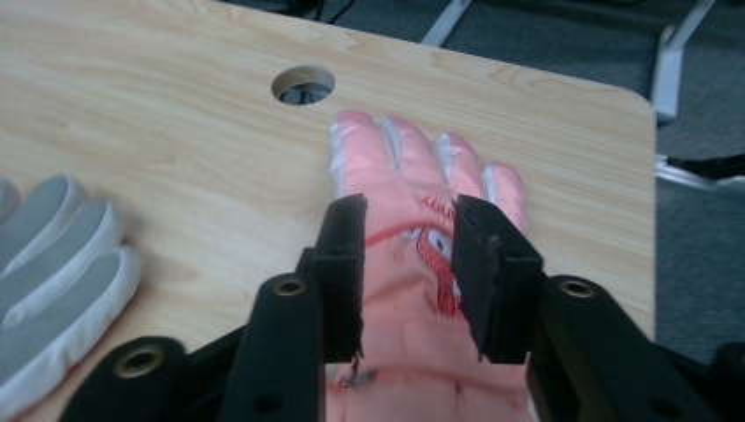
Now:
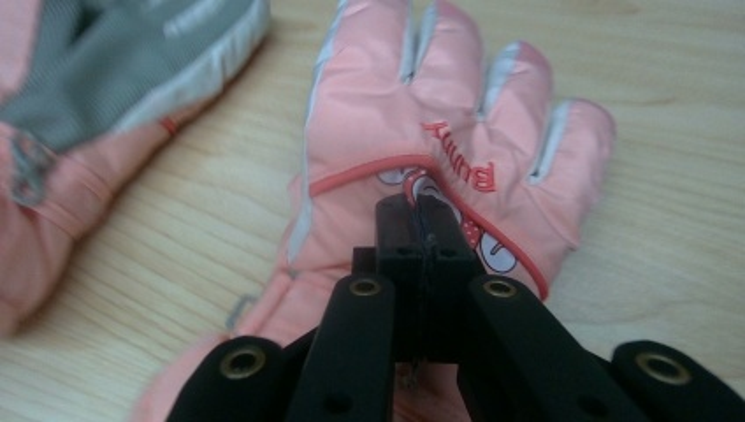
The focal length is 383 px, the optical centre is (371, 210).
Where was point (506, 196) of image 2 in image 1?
out of view
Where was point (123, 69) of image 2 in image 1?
out of view
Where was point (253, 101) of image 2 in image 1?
hidden
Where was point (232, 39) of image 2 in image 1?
[80, 325]
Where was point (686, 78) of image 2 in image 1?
hidden
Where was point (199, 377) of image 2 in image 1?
on the gripper
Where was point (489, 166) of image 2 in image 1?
out of view
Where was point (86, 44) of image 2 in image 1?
out of view
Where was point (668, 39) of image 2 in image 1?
hidden
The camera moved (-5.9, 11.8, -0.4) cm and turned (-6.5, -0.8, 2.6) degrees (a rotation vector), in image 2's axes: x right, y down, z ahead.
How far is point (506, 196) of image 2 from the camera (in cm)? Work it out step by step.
Same point in image 1: out of view, so can't triangulate
Depth ≈ 11.4 cm
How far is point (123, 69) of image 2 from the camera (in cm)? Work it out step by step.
Same point in image 1: out of view, so can't triangulate
Depth ≈ 16.0 cm
